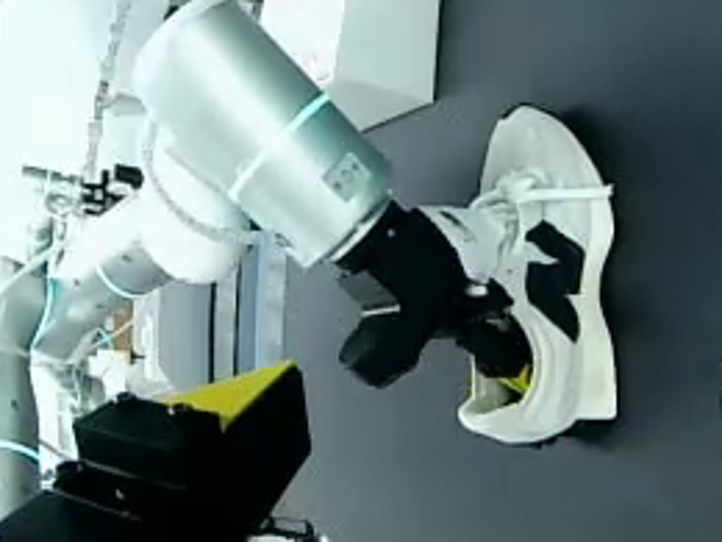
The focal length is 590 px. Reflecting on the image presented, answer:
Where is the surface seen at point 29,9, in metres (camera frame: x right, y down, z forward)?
(-2.935, -1.915, 3.980)

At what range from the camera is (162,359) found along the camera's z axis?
8.437 ft

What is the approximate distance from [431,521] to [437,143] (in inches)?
18.37

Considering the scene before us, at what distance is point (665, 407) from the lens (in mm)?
399

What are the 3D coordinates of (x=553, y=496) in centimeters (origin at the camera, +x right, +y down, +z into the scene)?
(16.6, 21.8, 50.0)

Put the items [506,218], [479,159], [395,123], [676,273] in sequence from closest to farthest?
[676,273] < [506,218] < [479,159] < [395,123]

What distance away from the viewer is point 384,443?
77.7 cm

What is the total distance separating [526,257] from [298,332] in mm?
686

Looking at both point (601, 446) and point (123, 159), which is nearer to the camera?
point (601, 446)

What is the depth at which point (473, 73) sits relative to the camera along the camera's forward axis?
24.75 inches

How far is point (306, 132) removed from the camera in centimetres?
36.4

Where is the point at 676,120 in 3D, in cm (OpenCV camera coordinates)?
(24.1, -11.2, 39.0)

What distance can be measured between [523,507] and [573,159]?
344 millimetres

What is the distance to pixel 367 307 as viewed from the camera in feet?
1.377

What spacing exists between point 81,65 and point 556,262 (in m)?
4.797

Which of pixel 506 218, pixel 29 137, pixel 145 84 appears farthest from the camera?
pixel 29 137

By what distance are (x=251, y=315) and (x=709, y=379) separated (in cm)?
109.8

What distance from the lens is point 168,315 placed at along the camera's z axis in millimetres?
2430

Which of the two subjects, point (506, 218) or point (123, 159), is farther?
point (123, 159)

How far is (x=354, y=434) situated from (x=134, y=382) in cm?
413.5

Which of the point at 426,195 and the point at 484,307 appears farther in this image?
the point at 426,195

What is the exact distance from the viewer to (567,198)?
1.437 feet

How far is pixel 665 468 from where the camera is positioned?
395mm
